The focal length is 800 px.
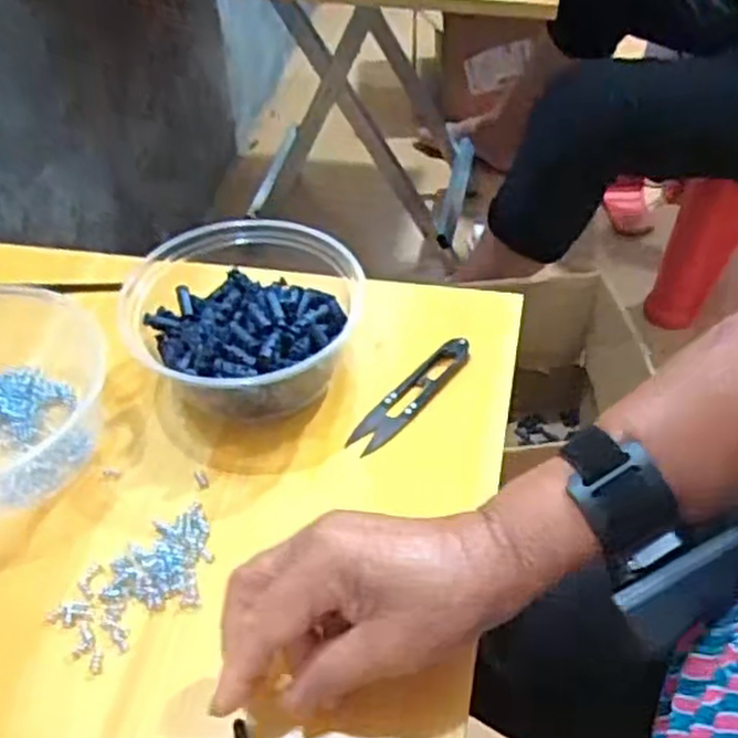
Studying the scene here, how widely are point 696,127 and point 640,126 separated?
6.8 cm

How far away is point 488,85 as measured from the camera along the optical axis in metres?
1.60

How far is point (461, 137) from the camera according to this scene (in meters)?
1.51

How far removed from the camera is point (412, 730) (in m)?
0.34

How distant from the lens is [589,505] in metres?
0.32

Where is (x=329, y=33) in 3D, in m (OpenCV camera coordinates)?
(-0.042, -0.415, 1.112)

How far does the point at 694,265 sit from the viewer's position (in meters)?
1.15

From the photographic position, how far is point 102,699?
366 mm

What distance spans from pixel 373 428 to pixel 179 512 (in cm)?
11.8

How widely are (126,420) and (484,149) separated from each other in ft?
3.97

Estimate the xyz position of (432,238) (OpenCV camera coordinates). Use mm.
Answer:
(109, -200, 1338)

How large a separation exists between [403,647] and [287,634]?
4.7 cm

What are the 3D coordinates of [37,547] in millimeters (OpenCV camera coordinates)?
(-172, 97, 430)

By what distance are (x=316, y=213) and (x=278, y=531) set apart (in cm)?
118.4

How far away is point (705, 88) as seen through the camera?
910mm

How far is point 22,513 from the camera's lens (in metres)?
0.44

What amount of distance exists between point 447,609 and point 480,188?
4.153ft

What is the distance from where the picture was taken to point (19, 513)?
443 millimetres
